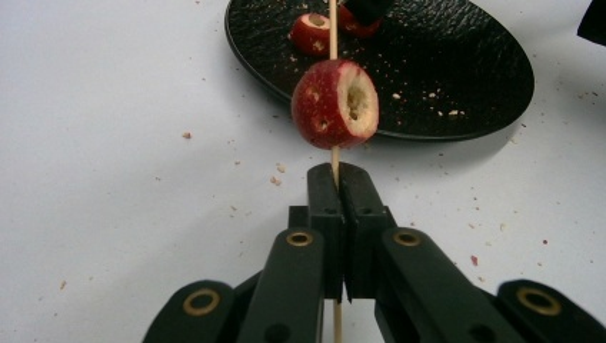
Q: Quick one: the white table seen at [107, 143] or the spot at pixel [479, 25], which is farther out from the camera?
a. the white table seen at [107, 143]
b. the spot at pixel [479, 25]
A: b
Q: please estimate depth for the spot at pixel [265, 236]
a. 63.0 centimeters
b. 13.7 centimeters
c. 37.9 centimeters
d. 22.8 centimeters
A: b
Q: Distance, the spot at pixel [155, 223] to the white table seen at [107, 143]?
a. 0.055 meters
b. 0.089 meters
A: a
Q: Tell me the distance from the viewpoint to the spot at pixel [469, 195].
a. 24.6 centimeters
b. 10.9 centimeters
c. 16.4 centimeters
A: c
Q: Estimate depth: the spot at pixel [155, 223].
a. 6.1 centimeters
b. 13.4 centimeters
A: b
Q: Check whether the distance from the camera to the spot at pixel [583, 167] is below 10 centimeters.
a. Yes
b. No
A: b
